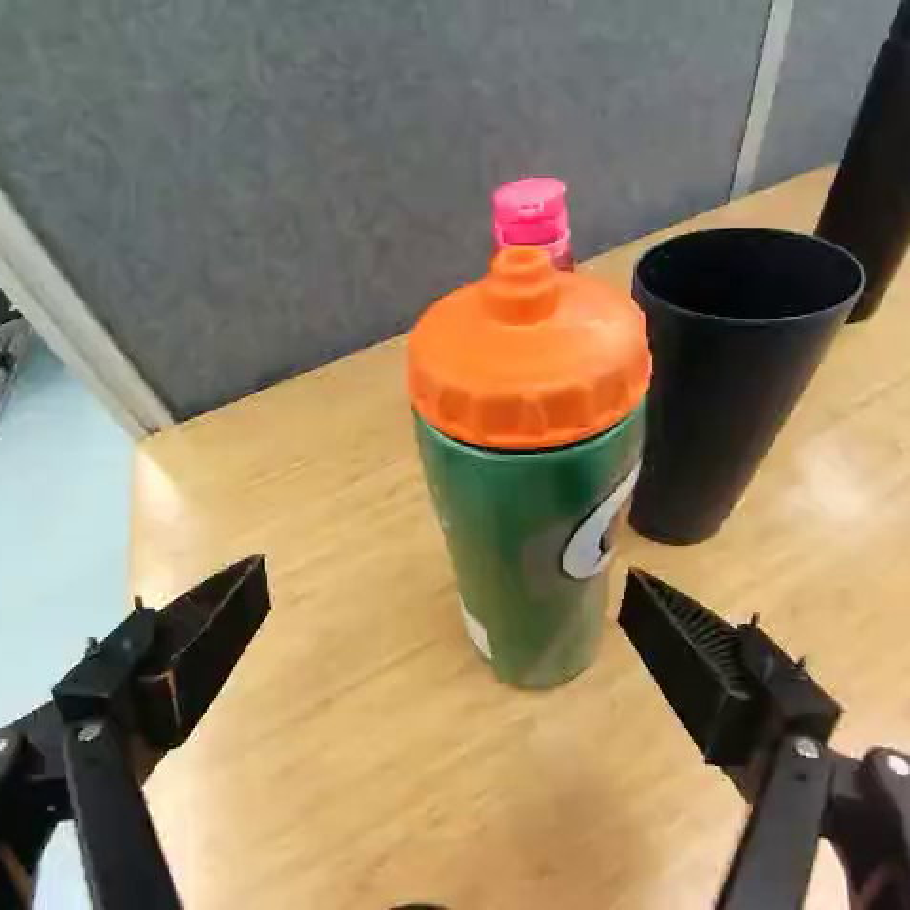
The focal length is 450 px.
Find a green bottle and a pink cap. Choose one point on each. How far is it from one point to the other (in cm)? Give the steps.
Green bottle: at (527, 541), depth ≈ 14.0 cm
Pink cap: at (531, 213), depth ≈ 28.6 cm
Gap across the image ≈ 18.9 cm
Depth gap = 28.6 − 14.0 = 14.6 cm
Total distance = √(gap across the image² + depth gap²) = √(18.9² + 14.6²) = 23.9 cm
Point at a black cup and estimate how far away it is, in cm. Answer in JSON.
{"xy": [730, 380], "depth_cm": 19.2}
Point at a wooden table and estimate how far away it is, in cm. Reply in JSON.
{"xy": [332, 759], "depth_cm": 24.3}
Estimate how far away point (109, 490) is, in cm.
154.6
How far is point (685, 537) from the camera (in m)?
0.29
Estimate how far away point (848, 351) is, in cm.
39.1
